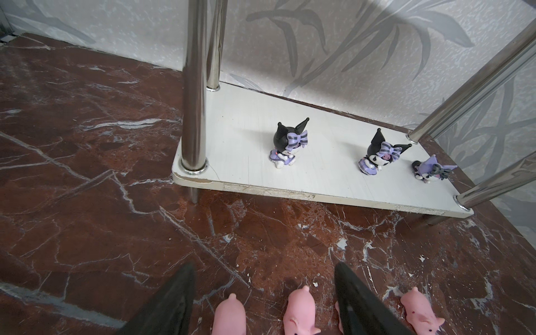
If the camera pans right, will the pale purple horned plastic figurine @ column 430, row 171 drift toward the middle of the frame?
Yes.

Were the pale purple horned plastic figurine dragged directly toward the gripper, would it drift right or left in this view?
Left.

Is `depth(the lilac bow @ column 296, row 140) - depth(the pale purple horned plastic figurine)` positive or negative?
Negative.

